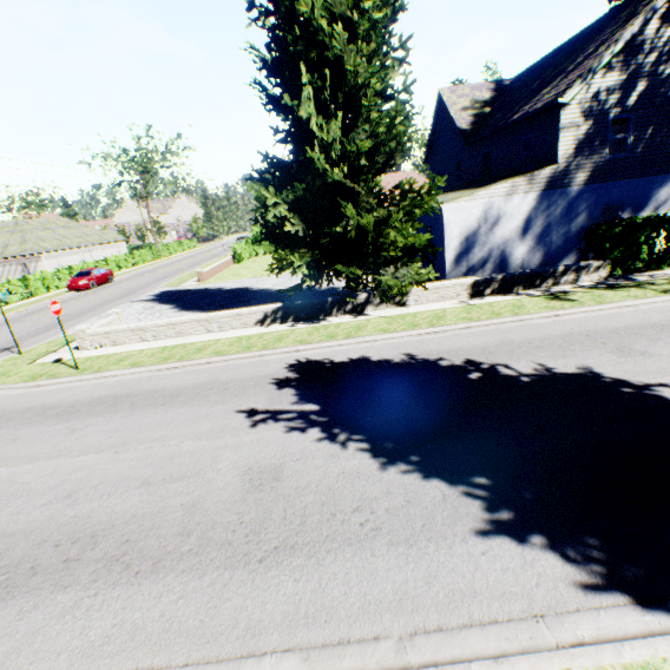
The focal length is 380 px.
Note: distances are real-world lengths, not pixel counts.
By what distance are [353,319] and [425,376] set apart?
5402mm

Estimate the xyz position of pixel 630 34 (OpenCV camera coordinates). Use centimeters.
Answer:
(1139, -1155, 1452)

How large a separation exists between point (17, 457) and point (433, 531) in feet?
27.5

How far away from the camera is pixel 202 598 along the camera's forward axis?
14.0 ft

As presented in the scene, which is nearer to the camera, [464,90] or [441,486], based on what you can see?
[441,486]

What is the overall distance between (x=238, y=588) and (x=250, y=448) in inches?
109

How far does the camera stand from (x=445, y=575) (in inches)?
163

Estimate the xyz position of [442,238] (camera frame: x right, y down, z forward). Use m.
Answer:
(4.98, -4.42, 17.35)

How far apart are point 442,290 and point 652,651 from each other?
11998mm

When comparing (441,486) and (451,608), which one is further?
(441,486)

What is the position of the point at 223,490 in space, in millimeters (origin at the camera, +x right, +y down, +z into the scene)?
(-1758, 2457, 5970)

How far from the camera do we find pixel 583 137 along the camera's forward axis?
1596 cm

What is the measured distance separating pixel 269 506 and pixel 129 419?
16.5 ft

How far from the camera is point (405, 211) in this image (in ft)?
40.1

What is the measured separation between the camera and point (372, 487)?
5.57 metres

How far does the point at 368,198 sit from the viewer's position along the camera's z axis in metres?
13.4

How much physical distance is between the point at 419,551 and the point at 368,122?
12.0m

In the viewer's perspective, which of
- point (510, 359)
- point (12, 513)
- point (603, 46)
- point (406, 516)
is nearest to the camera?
point (406, 516)

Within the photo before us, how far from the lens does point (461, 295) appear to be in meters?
14.3

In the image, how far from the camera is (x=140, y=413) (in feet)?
29.4

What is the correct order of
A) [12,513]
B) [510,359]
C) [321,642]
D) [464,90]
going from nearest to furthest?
[321,642], [12,513], [510,359], [464,90]

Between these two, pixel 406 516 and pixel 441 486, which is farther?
pixel 441 486

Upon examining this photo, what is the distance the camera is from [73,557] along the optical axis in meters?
5.10
